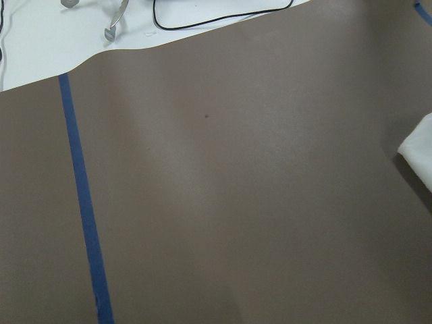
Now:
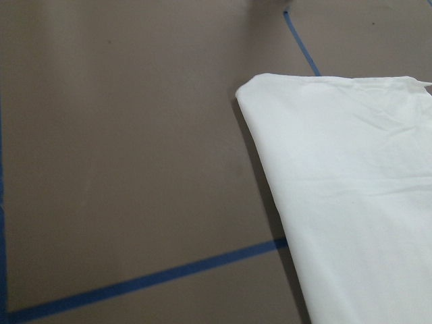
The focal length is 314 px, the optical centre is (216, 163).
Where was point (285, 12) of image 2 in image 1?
[415, 5]
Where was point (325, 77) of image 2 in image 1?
out of view
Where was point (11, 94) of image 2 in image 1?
[108, 227]
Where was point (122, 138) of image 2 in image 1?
[259, 261]
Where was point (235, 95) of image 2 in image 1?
[399, 151]
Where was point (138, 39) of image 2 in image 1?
[239, 104]
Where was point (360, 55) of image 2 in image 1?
out of view
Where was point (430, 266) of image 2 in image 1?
out of view
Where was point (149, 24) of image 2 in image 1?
[247, 79]
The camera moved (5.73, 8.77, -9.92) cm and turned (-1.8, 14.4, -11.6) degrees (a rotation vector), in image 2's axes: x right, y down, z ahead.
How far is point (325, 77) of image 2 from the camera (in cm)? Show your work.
In image 1: out of view, so can't triangulate
Estimated depth ≈ 45.2 cm
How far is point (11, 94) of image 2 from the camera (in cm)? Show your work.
In image 1: (108, 227)
Lens distortion: small
With the camera's turn undone = (108, 227) rotated by (1.8, -14.4, 11.6) degrees = (-1, 190)
Disparity in y = 190 - 94 = 96 px
Pixels from centre = 190 - 163 = 27 px
Depth = (focal length · move down - pixels from centre · move ahead) / disparity = (314 · 8.77 - 27 · (-9.92)) / 96 = (2753.78 - (-267.84)) / 96 = 3021.62 / 96 = 31.5 cm
